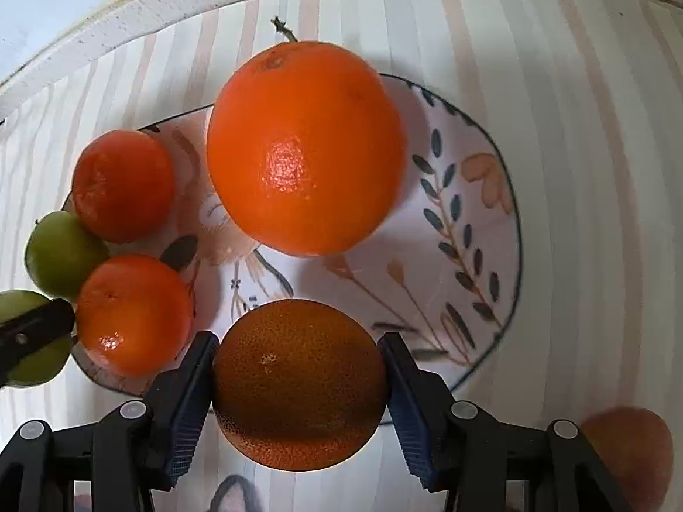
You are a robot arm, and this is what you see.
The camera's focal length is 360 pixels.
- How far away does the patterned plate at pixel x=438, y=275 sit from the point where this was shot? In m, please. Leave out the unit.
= 0.151
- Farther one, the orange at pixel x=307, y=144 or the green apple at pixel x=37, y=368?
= green apple
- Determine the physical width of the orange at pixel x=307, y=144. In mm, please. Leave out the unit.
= 69
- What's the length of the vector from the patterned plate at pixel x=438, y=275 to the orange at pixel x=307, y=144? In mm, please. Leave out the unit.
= 85
